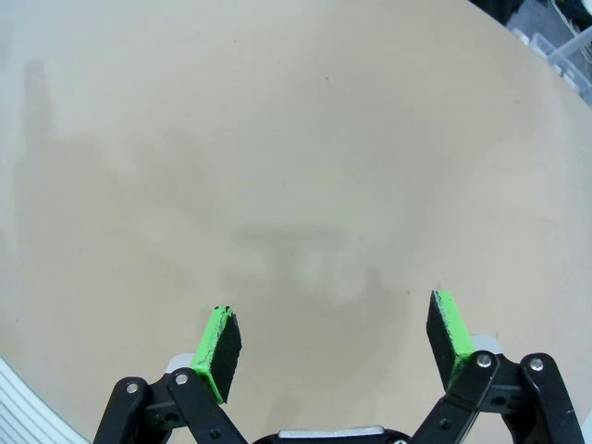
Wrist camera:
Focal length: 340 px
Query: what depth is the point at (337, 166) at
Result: Approximately 10.2 inches.
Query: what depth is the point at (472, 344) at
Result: Approximately 3.7 inches.
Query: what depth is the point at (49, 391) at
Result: Approximately 8.9 inches.
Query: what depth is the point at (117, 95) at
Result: Approximately 10.0 inches.
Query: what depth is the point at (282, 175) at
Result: Approximately 10.1 inches.
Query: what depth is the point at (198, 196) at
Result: Approximately 9.9 inches.
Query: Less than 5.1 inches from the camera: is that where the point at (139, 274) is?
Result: No.
